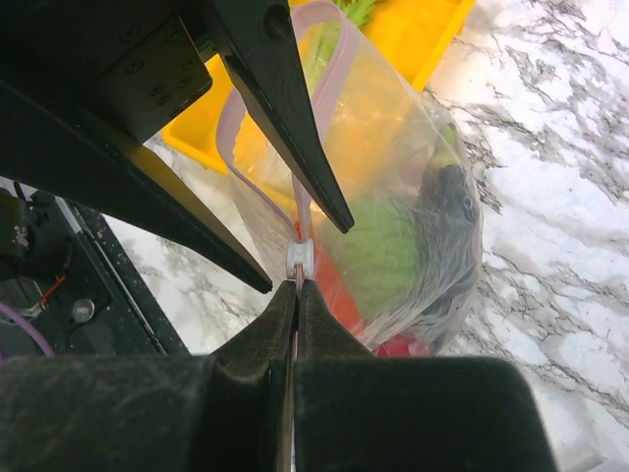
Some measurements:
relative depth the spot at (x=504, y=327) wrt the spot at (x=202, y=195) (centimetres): -9
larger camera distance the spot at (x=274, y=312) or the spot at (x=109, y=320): spot at (x=109, y=320)
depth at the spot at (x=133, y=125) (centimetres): 14
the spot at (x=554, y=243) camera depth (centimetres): 42
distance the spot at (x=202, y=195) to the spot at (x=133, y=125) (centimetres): 36
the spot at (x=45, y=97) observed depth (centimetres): 8
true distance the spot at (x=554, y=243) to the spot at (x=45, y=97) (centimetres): 46
